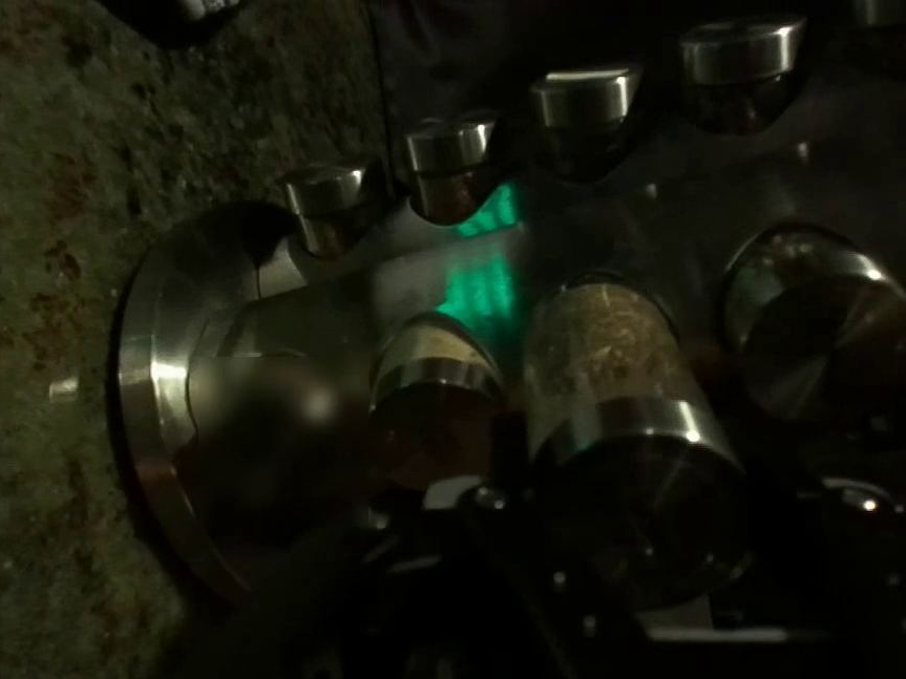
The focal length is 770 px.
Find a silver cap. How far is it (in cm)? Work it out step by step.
Pixel: (736, 49)
Edge pixels: (682, 58), (800, 42)
Size in the image = √((800 − 682)² + (58 − 42)²) = 119 px
Real size ≈ 4.0 cm
Distance = focal length × real size / size in the image = 770 × 4.0 / 119 = 25.9 cm
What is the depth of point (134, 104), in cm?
32.6
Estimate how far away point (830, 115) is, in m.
0.268
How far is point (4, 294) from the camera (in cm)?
25.2
